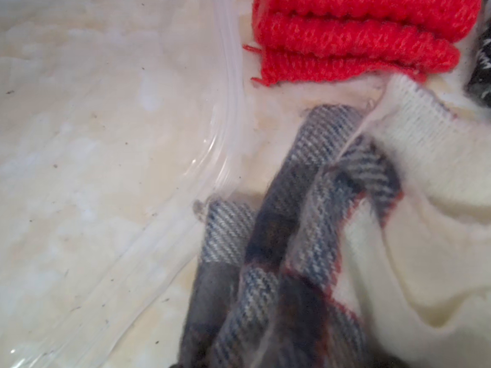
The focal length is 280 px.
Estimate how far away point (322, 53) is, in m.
0.154
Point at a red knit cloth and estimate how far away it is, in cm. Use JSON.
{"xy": [336, 26], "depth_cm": 14.8}
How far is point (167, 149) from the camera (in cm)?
15.6
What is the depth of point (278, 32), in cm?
14.9
